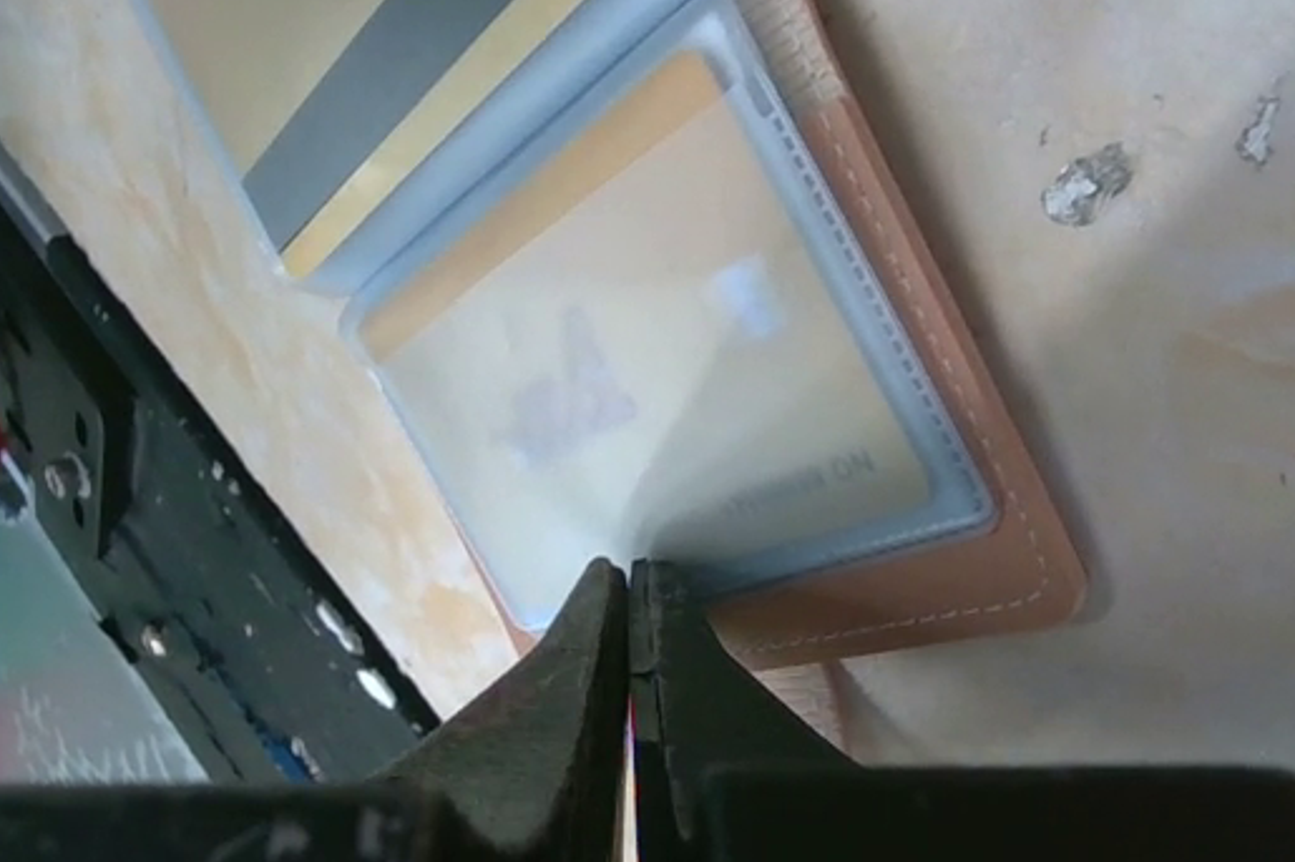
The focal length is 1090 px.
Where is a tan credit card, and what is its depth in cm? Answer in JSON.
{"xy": [632, 385], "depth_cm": 14.0}
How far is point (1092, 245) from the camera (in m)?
0.101
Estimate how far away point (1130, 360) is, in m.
0.102
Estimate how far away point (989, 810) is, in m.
0.033
